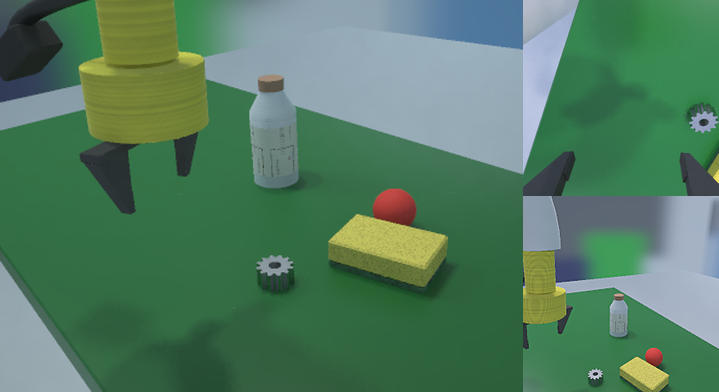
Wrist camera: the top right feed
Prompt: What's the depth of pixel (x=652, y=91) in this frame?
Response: Estimated at 23.9 cm.

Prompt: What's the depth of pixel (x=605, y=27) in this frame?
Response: Estimated at 20.5 cm.

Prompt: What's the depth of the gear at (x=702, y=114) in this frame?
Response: Estimated at 22.5 cm.

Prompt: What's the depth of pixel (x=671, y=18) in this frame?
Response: Estimated at 19.1 cm.

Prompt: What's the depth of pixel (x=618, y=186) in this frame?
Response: Estimated at 35.6 cm.

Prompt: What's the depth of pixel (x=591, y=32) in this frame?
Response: Estimated at 21.0 cm.

